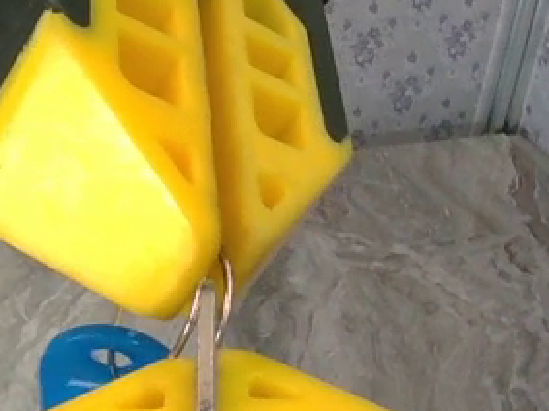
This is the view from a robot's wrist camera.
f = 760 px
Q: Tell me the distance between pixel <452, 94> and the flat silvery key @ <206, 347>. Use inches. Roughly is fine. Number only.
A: 35
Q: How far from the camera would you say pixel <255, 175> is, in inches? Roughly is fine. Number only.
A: 4
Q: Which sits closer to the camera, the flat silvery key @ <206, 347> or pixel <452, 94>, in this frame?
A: flat silvery key @ <206, 347>
